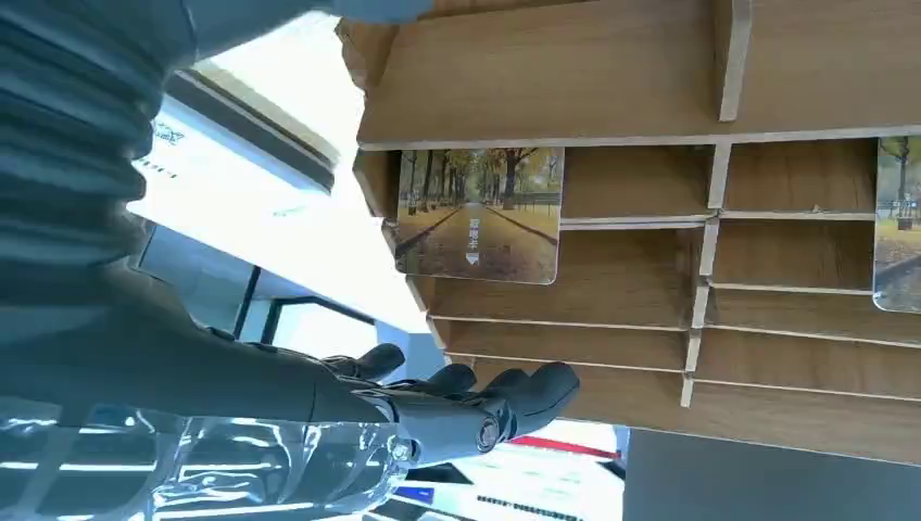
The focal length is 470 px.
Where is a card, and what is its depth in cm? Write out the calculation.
Location: (481, 195)
Endpoints: (399, 206), (559, 216)
Span in pixels = sqrt((559 - 399)^2 + (216 - 206)^2) = 160 px
Real span: about 5.3 cm
Depth = focal length * real span / span in pixels = 470 * 5.3 / 160 = 15.6 cm
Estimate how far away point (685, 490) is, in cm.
27.8
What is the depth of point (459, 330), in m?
0.22
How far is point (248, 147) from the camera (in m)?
0.26
